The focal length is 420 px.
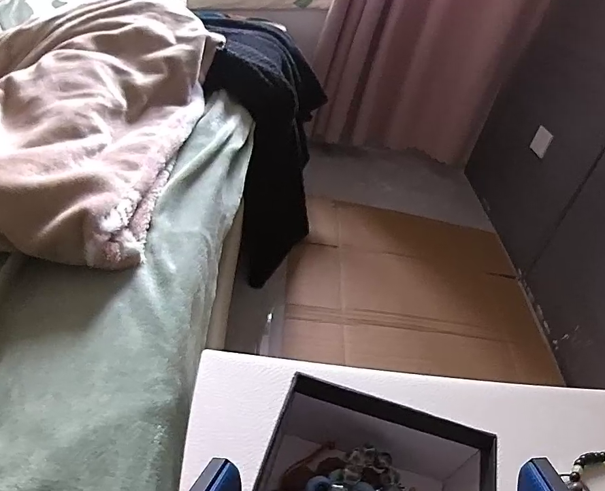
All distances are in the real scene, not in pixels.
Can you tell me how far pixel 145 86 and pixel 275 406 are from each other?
434mm

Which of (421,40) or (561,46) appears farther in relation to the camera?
(421,40)

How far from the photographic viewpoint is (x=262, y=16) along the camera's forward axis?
1350 mm

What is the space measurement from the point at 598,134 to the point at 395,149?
0.810 meters

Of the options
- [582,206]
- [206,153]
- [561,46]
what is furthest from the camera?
[561,46]

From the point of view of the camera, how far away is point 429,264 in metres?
1.113

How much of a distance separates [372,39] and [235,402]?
1.361 m

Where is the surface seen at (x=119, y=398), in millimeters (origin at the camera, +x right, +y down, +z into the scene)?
(-111, 82, 219)

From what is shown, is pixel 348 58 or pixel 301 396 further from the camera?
pixel 348 58

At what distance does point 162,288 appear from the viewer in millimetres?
301

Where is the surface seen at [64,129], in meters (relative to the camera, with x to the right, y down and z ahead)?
(-0.230, -0.124, 0.348)

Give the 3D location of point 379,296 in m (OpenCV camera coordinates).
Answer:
(0.183, 0.120, 0.982)

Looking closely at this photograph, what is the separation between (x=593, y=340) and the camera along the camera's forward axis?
0.781 meters

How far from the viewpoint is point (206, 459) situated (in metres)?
0.197

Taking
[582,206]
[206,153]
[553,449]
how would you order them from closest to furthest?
[553,449]
[206,153]
[582,206]

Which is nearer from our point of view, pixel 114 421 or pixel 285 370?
pixel 114 421

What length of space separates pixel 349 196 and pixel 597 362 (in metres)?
0.869

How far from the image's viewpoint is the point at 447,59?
1333mm

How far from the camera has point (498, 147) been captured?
55.30 inches

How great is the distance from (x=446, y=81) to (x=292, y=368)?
55.61 inches

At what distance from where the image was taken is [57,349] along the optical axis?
0.772 feet

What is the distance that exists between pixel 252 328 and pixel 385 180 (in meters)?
0.825

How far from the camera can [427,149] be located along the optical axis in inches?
61.82
